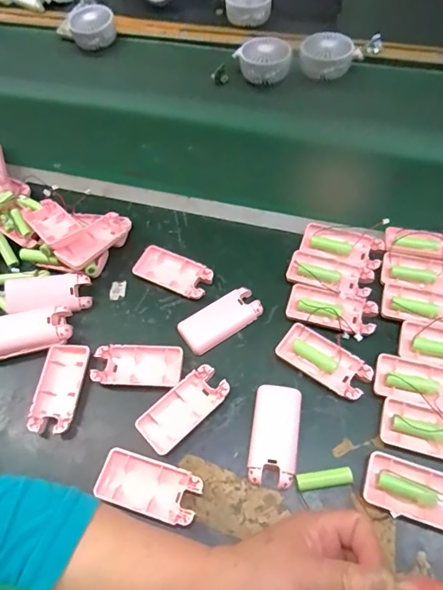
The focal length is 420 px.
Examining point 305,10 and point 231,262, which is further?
point 305,10

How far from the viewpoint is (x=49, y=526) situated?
28.3 centimetres

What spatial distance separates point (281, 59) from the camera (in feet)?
2.36

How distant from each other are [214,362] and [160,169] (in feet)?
1.18

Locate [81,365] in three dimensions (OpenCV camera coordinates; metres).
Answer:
(-0.155, 0.079, 0.459)

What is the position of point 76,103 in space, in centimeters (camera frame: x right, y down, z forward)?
(-26.6, -35.2, 77.8)

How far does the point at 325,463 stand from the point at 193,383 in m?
0.15

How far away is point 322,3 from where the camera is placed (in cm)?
82.2

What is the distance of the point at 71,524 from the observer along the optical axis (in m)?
0.29

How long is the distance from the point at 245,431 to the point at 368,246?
26.5cm

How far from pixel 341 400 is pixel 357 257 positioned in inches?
7.25

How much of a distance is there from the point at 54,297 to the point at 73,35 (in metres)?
0.61

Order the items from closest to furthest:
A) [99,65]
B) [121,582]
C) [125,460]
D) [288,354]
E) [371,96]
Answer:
[121,582] → [125,460] → [288,354] → [371,96] → [99,65]

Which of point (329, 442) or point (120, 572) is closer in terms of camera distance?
point (120, 572)

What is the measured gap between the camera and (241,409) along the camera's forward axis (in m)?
0.42

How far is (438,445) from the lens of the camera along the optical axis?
1.252 ft

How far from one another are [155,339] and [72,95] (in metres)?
0.56

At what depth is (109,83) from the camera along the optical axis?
79.4 cm

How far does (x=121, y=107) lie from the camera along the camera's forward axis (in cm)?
75.7

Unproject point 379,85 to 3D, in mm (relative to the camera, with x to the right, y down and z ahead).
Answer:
(260, -344, 699)

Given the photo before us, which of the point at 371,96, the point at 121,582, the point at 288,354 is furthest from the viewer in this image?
the point at 371,96

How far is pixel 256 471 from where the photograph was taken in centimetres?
37.8

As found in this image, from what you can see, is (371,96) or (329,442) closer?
(329,442)
